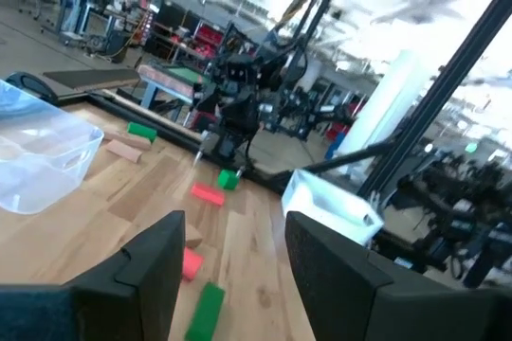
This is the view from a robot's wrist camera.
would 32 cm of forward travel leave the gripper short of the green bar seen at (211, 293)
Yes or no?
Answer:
no
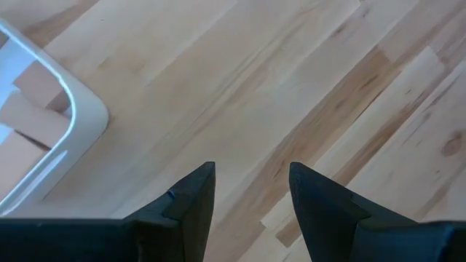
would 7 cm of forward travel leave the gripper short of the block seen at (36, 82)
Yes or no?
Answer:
yes
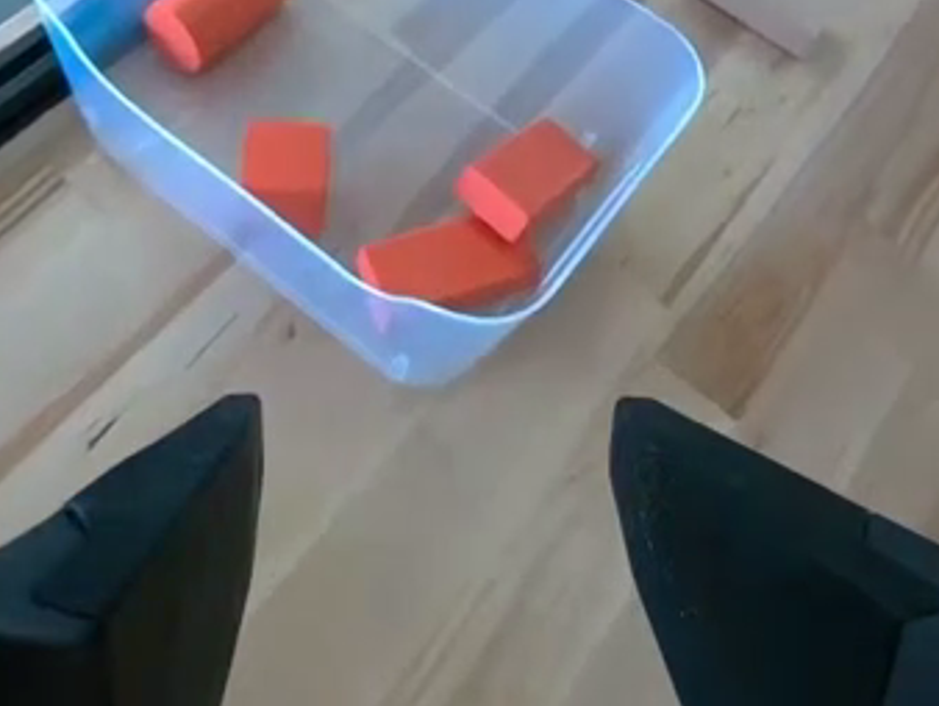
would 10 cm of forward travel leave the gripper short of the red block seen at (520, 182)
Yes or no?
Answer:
yes
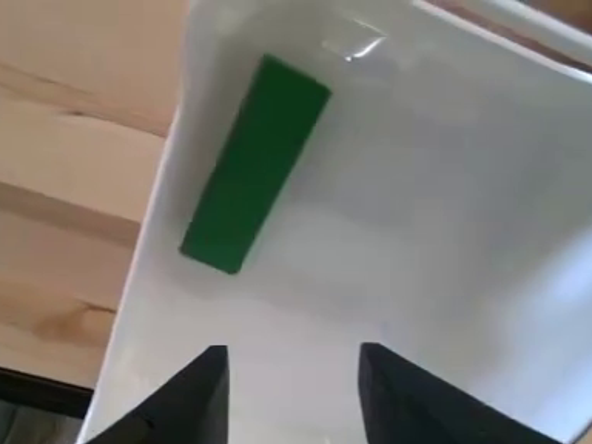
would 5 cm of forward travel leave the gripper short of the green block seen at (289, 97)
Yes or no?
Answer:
yes
